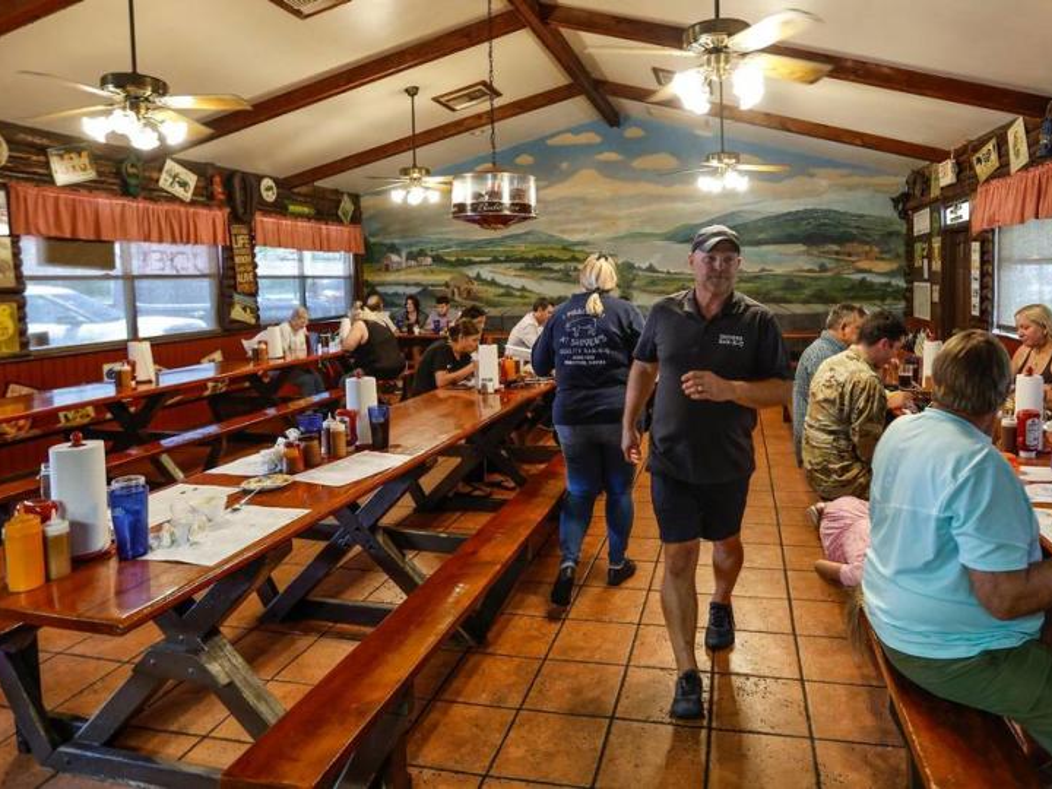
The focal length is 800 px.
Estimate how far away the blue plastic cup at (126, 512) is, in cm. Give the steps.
Opposite edges: (128, 475), (129, 560)
Actual size ≈ 22.0 cm
Size in the image = √((129 - 128)² + (560 - 475)²) = 85 px
Depth = focal length × actual size / size in the image = 800 × 22.0 / 85 = 207.1 cm
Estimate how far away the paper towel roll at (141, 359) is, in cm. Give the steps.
Opposite edges: (137, 340), (146, 383)
Actual size ≈ 32.5 cm
Size in the image = √((146 - 137)² + (383 - 340)²) = 44 px
Depth = focal length × actual size / size in the image = 800 × 32.5 / 44 = 590.9 cm
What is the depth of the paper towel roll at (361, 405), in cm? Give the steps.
Opposite edges: (360, 375), (364, 446)
Actual size ≈ 31.0 cm
Size in the image = √((364 - 360)² + (446 - 375)²) = 71 px
Depth = focal length × actual size / size in the image = 800 × 31.0 / 71 = 349.3 cm
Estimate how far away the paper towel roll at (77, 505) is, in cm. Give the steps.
Opposite edges: (75, 441), (84, 558)
Actual size ≈ 30.0 cm
Size in the image = √((84 - 75)² + (558 - 441)²) = 117 px
Depth = focal length × actual size / size in the image = 800 × 30.0 / 117 = 205.1 cm
